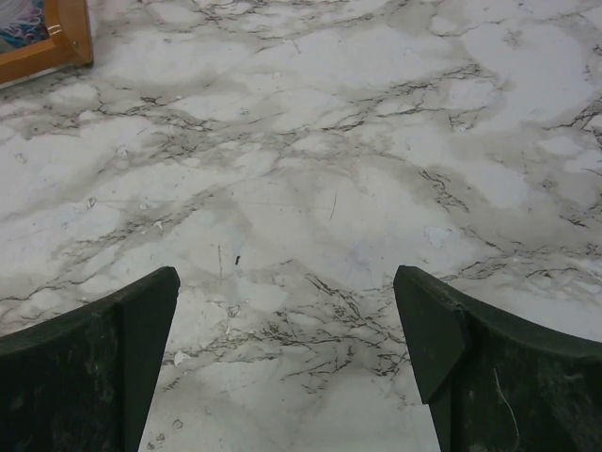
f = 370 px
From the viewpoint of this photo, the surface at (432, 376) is 11.1 centimeters away.
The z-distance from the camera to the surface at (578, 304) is 21.3 centimeters.
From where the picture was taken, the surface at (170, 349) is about 22.9 centimeters away.
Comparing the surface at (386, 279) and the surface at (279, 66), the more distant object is the surface at (279, 66).
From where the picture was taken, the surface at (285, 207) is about 25.2 centimeters away.
